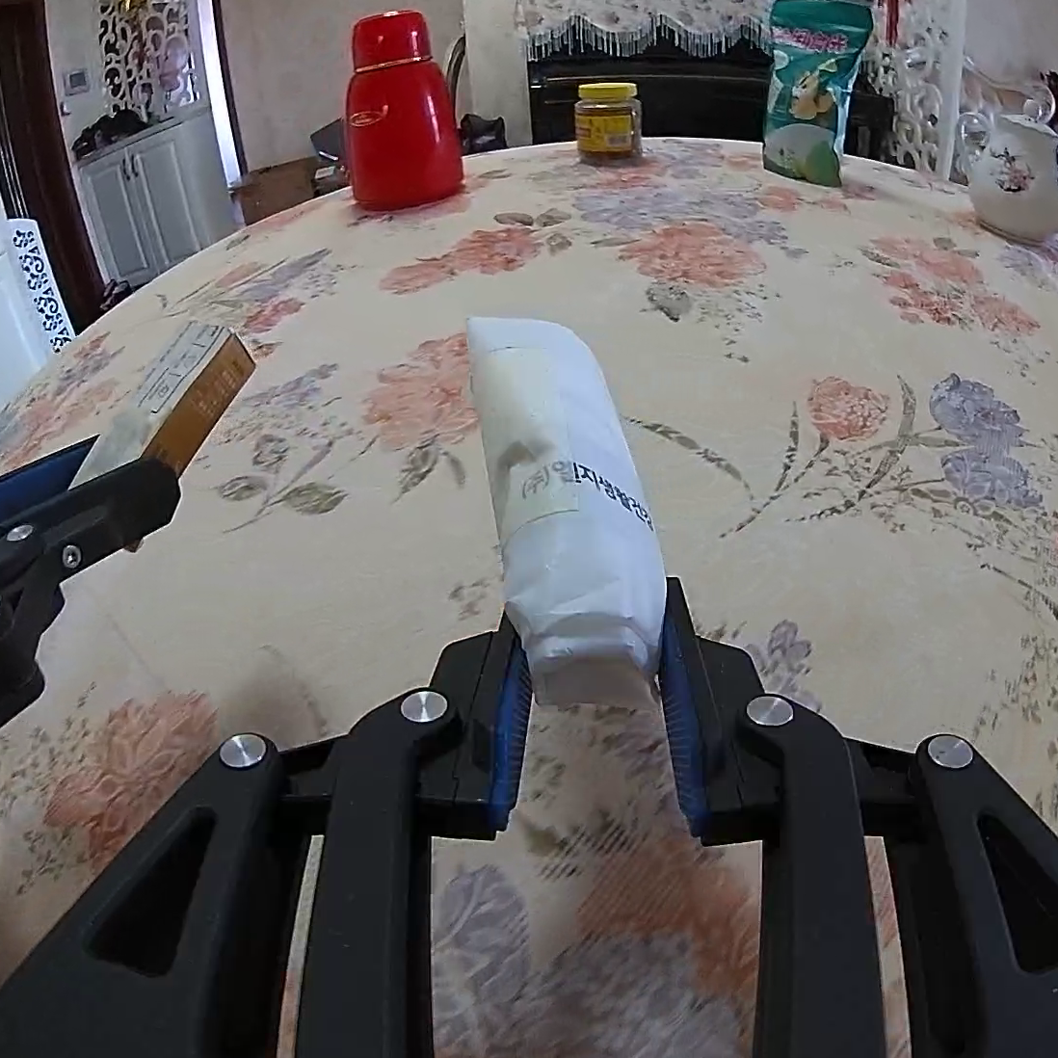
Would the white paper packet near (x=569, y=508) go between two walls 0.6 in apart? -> No
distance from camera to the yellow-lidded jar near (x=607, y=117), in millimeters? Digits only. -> 669
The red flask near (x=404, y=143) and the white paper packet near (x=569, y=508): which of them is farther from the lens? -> red flask
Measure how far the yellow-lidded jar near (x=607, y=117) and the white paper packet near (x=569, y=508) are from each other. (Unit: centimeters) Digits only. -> 71.7
